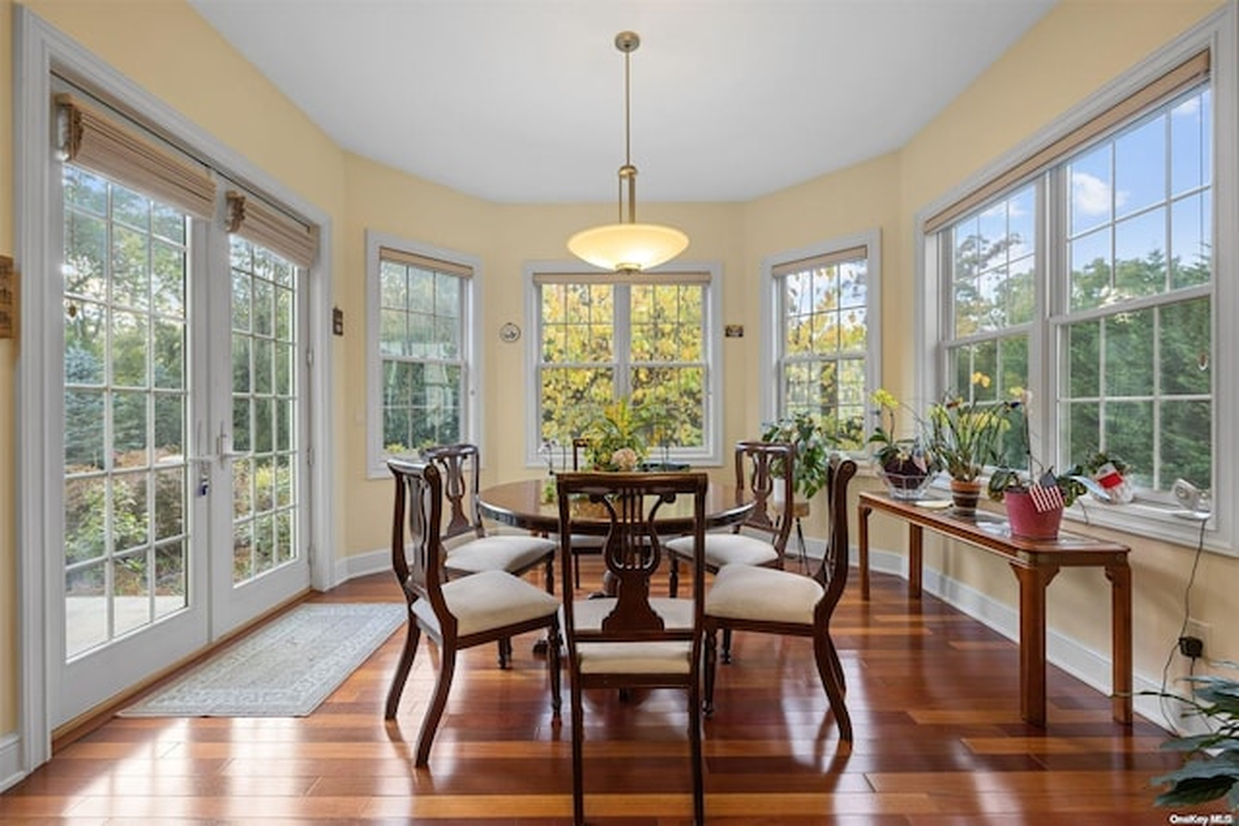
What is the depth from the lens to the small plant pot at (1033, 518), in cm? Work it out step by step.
Opposite edges: (1005, 509), (1063, 509)
Real span across the view ≈ 22.2 cm
Span in the image = 1063 − 1005 = 58 px
Focal length ≈ 610 px
Depth = focal length × real span ÷ span in the image = 610 × 22.2 ÷ 58 = 233.5 cm
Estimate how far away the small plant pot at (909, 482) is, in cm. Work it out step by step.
Opposite edges: (881, 478), (933, 478)
Real span across the view ≈ 28.1 cm
Span in the image = 933 − 881 = 52 px
Depth = focal length × real span ÷ span in the image = 610 × 28.1 ÷ 52 = 329.6 cm
